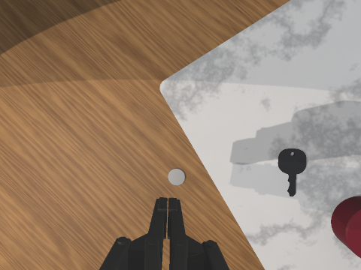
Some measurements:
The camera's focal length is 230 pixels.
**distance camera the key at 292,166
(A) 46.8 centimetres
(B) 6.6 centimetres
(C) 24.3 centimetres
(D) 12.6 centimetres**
C

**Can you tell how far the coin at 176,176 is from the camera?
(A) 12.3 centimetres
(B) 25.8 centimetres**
B

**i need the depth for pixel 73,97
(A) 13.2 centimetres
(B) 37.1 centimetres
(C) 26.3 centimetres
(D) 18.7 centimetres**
C

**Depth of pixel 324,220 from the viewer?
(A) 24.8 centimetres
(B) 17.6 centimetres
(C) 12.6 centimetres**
A

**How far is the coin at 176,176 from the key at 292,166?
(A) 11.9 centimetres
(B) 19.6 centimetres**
A

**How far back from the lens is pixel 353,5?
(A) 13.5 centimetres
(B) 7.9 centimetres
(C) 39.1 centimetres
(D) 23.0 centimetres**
D

